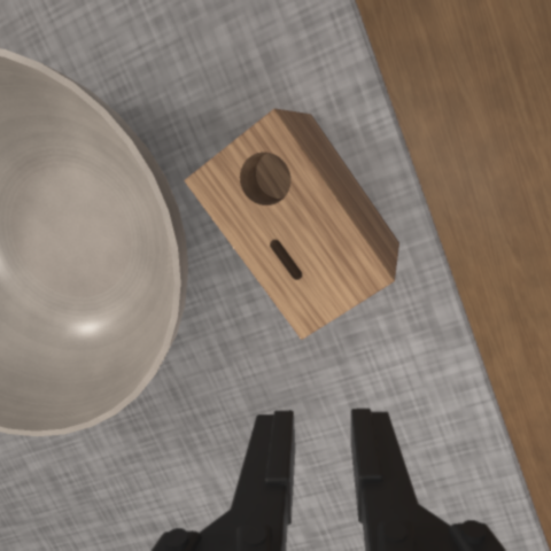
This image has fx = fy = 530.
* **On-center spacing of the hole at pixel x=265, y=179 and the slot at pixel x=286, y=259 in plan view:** 3.2 cm
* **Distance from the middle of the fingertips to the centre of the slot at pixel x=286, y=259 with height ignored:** 4.0 cm
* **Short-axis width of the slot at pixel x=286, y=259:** 0.5 cm
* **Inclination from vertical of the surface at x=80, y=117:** 45°
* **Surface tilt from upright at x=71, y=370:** 40°
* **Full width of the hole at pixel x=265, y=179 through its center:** 2.0 cm
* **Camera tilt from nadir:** 21°
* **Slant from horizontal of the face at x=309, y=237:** 0°
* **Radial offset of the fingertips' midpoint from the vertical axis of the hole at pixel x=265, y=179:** 7.1 cm
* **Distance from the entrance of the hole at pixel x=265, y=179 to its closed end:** 2.2 cm
